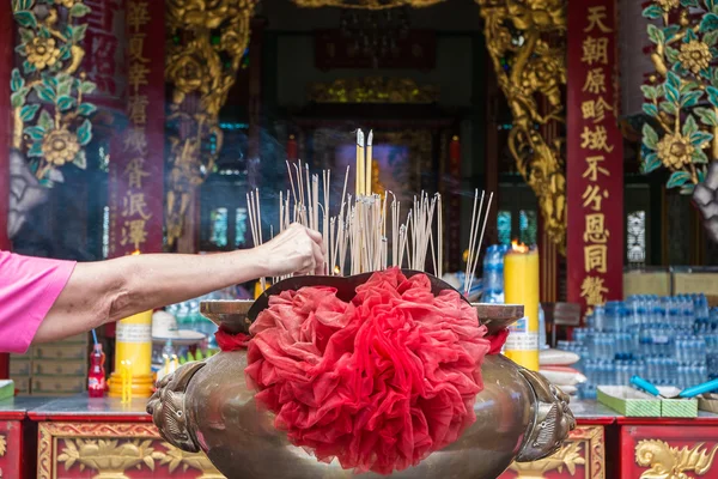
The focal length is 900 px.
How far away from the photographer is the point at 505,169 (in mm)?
6887

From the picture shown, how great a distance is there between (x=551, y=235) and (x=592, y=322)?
137 cm

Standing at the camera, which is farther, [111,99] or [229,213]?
[229,213]

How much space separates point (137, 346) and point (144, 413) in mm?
341

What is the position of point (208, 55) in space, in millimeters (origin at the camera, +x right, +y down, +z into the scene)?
(-742, -907, 4457)

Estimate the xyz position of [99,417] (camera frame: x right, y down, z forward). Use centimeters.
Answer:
(-57, 39, 199)

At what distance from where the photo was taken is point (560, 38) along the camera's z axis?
4492 mm

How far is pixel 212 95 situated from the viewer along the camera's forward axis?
14.7ft

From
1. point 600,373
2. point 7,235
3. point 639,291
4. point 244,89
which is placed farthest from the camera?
point 244,89

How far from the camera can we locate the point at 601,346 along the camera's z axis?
8.45ft

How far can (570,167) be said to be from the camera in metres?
3.86

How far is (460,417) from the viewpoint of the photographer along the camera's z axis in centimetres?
80

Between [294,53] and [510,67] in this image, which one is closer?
[510,67]

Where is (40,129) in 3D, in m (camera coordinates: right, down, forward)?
(-1.17, -0.40, 3.30)

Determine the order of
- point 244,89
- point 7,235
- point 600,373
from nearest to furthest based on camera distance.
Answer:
point 600,373, point 7,235, point 244,89

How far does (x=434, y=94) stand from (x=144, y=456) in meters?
5.20

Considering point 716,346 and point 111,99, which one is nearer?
point 716,346

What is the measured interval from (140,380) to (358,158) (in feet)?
4.72

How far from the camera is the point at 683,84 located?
10.1 ft

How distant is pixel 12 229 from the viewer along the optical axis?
3.25 metres

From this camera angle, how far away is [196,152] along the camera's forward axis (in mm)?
4504

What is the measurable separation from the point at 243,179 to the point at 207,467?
5213 mm

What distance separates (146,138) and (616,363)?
8.41 feet
